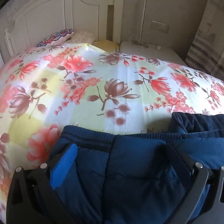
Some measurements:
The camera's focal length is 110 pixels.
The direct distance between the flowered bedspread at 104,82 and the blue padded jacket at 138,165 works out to 178 millimeters.
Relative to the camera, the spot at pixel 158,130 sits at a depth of 157 millimeters.
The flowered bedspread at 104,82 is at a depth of 221 millimeters.
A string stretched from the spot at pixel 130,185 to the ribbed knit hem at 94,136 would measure 66 millimeters.
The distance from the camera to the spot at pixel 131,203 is 68 millimeters.
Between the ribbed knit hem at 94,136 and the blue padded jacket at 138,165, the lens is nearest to the blue padded jacket.
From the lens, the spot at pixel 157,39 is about 793 millimeters away.
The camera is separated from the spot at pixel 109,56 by 295 millimeters.
